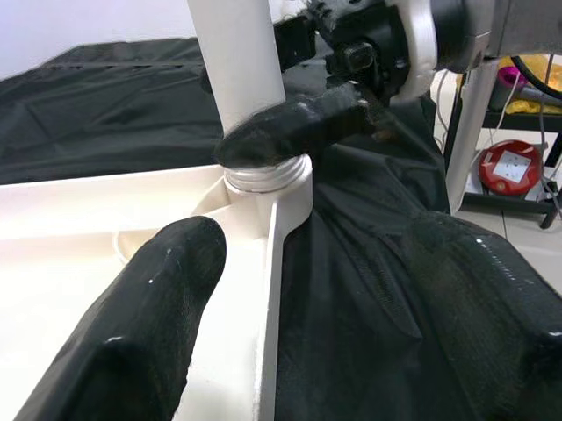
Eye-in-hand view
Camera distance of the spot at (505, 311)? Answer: Approximately 2.4 in.
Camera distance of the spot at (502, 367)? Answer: Approximately 2.4 in.
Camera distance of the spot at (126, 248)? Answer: Approximately 8.1 in.
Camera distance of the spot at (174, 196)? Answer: Approximately 9.0 in.
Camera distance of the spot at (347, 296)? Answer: Approximately 7.3 in.
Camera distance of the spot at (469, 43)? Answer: Approximately 6.7 in.
